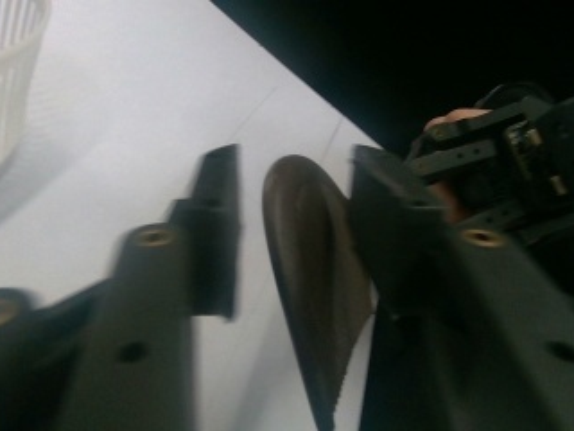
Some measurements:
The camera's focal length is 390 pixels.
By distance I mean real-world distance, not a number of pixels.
How far would I have to move to get from the spot at pixel (241, 297) to the spot at pixel (169, 160) in a straight line? Roughly 0.122 metres.
How far would I have to move to get from the spot at pixel (79, 185) to the spot at pixel (130, 194) in a straight line? Roughly 0.033 metres.
How far would I have to move to get from the spot at pixel (130, 176) to the spot at pixel (97, 218) in a straight line? Roughly 0.044 metres.
depth from camera for the spot at pixel (2, 169) About 0.224 metres from the camera.
What's the camera depth reading for the spot at pixel (130, 176)? It's roughly 0.276 metres from the lens.
Estimate how far from the lens the spot at pixel (241, 297) is. It's about 0.280 metres away.
Less than 0.4 metres from the camera: is that where the spot at pixel (130, 194) is? yep
Depth to the spot at pixel (97, 218), please. Around 0.245 metres.
